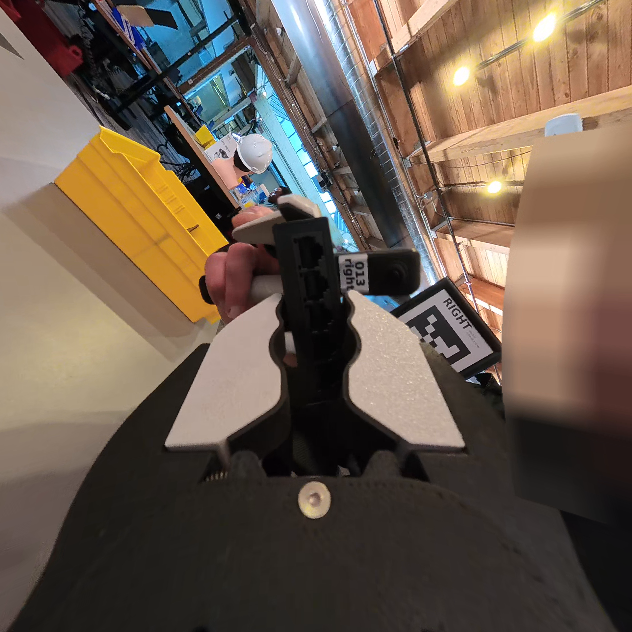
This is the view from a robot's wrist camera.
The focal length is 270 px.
The actual distance between the surface at column 409, row 58 and the surface at column 326, row 287 is close to 4702 mm.
The estimated distance from the surface at column 47, row 388 to the surface at column 34, row 173 is 309 mm.
The depth of the surface at column 364, row 196 is 4418 mm.
In this image, the depth of the surface at column 203, row 580 is roughly 40 mm.
Between the surface at column 203, row 580 and the surface at column 163, row 143, the distance is 6088 mm.
The estimated depth of the surface at column 326, row 287 from the camera is 115 mm.
The camera sees the surface at column 409, row 58 at a depth of 3334 mm.
